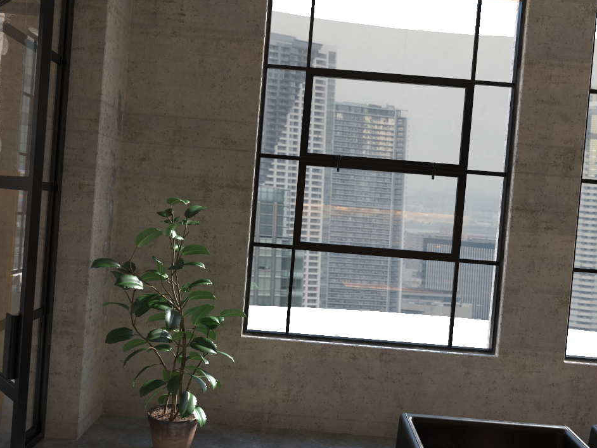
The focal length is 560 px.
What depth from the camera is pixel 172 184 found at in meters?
3.87

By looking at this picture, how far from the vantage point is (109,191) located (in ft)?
12.1

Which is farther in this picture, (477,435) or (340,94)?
(340,94)

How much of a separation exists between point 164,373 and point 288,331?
905mm

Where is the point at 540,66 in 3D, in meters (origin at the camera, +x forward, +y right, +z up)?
(3.86, 1.65, 1.08)

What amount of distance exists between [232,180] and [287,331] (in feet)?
3.68

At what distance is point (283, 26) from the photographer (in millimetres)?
3915

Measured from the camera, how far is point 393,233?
396 cm

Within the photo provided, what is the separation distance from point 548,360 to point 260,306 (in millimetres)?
2032

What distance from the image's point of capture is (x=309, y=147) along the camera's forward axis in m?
3.94

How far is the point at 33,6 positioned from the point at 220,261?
7.14 feet

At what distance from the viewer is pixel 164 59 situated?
3.84 m

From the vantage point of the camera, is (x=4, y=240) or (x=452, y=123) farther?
(x=452, y=123)

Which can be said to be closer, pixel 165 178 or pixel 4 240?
pixel 4 240

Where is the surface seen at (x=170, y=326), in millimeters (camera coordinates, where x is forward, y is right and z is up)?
(3169, -722, -576)

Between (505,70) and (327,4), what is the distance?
1321 mm

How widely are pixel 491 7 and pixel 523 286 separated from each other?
76.7 inches

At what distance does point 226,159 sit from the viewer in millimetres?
3865

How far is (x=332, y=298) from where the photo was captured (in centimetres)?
397

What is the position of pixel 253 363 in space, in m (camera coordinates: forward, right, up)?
(3.91, -0.32, -0.97)

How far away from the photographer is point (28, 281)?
1954 millimetres
